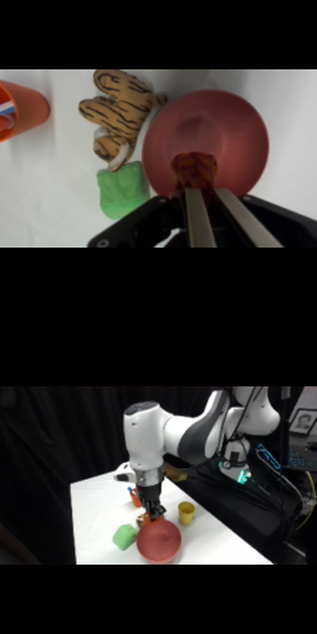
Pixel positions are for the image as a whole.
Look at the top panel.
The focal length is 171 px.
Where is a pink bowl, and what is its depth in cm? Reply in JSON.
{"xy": [234, 121], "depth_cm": 25.4}
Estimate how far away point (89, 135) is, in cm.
28.6
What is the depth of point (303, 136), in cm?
29.0
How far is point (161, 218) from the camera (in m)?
0.108
